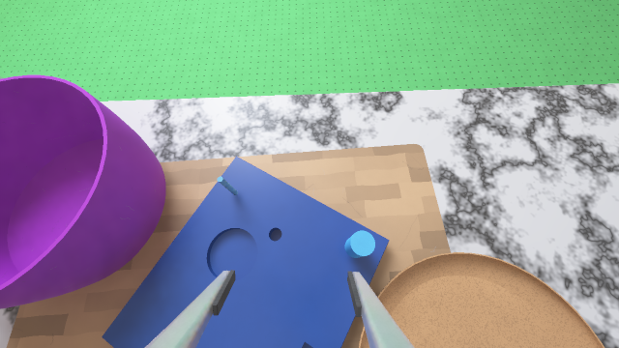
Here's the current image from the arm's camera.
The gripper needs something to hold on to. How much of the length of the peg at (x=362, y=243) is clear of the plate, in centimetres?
4.0
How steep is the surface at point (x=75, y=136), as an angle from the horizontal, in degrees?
77
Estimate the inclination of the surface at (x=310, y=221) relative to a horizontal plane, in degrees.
0
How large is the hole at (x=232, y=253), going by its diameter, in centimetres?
4.5
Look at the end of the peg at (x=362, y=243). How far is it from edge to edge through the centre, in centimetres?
1.8
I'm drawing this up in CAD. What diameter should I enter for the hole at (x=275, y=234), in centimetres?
1.2
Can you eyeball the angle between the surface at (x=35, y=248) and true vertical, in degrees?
90
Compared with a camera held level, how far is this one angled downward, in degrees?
69
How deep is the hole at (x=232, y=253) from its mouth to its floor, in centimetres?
0.7
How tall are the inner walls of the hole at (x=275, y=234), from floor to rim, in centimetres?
1.0
